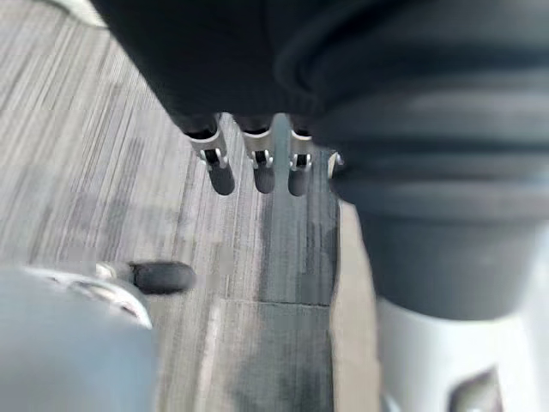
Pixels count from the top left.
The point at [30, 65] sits 52.7 centimeters from the camera.
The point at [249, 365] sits 53.1 centimeters from the camera.
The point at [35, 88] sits 52.1 centimeters from the camera.
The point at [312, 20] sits 5.2 centimeters from the camera.
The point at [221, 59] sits 6.7 centimeters from the camera.
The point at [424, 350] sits 7.1 centimeters from the camera.
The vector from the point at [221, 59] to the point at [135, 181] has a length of 55.1 centimeters.
